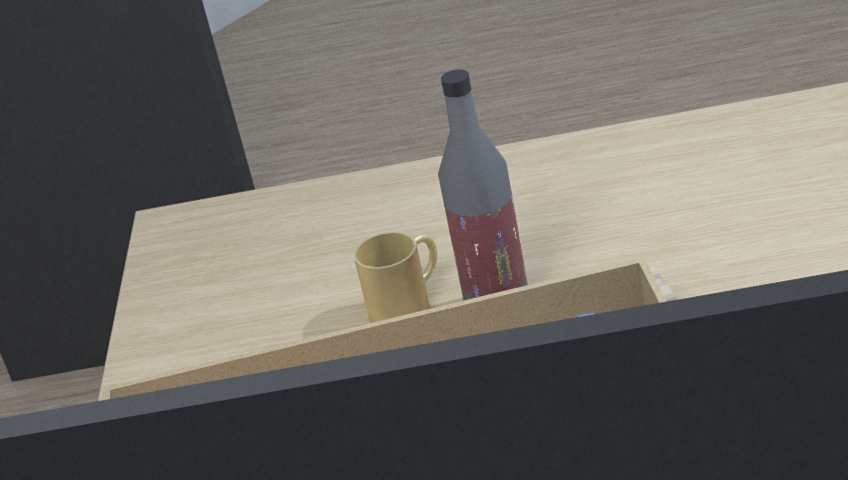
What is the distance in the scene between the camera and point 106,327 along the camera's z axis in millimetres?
2962

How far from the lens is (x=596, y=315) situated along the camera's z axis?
35.15 inches

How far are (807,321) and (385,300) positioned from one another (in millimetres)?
920

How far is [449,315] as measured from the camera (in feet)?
5.493

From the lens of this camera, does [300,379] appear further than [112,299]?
No

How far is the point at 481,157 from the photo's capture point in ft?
5.414

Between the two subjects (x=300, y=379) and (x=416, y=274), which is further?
(x=416, y=274)

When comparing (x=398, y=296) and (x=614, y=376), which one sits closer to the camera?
(x=614, y=376)

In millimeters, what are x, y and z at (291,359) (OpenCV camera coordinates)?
(-143, 129, 1672)

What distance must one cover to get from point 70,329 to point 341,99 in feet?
3.515

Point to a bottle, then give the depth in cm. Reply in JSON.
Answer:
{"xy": [477, 199], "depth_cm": 166.1}

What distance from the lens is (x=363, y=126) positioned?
3637mm

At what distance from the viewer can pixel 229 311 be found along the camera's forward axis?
6.164 feet

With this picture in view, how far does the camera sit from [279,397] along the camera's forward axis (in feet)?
2.920

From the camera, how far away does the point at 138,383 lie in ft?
5.437

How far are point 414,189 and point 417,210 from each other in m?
0.053

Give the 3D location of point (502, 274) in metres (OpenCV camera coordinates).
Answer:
(0.087, 0.038, 1.718)

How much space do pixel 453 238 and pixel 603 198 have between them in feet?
0.990
